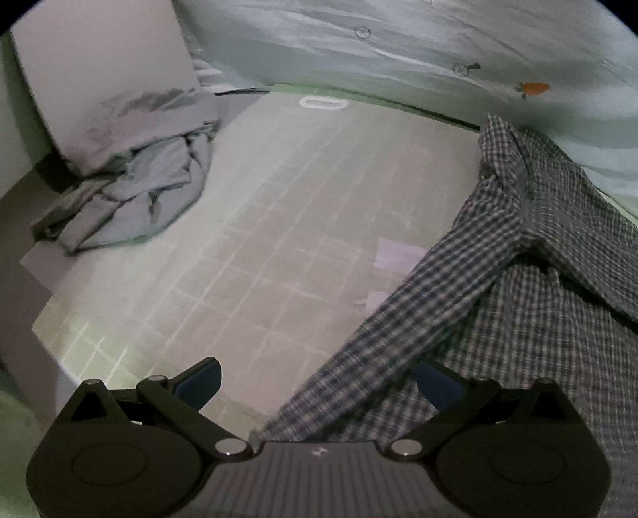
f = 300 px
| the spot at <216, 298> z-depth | 26.0 centimeters |
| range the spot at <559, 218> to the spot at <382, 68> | 40.9 centimeters |
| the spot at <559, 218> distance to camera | 31.8 centimeters |
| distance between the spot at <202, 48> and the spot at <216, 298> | 64.5 centimeters |
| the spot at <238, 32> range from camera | 47.3 centimeters |
